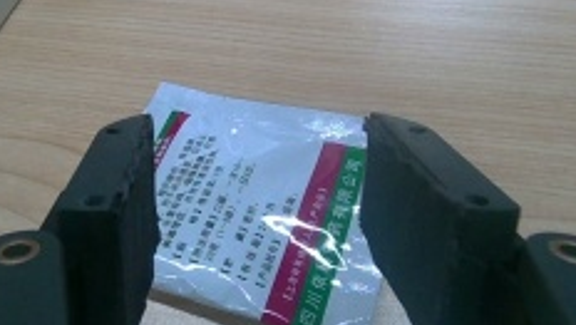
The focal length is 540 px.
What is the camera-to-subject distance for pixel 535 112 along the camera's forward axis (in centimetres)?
17.8

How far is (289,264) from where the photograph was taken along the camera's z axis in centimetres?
14.2

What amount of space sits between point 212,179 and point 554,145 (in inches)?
4.03

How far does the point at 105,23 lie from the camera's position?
20.7 centimetres

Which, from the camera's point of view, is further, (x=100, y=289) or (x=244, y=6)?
(x=244, y=6)

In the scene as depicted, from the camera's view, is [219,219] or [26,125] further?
[26,125]

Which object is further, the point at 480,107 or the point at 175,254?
the point at 480,107

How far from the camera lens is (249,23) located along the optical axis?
204 millimetres

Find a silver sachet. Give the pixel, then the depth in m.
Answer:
(261, 229), 0.149 m

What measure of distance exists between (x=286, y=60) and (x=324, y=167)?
50 millimetres

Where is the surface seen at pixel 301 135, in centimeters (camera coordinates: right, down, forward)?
(0.4, -0.9, 17.0)

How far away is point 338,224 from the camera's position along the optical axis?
0.15 m

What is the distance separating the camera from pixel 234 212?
0.15 meters

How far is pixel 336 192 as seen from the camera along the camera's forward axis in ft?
0.51

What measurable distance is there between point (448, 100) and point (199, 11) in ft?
0.32

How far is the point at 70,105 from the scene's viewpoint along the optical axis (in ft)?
0.60

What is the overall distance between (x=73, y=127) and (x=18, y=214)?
3.5 cm

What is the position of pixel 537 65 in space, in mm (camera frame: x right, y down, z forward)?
(82, -32, 189)
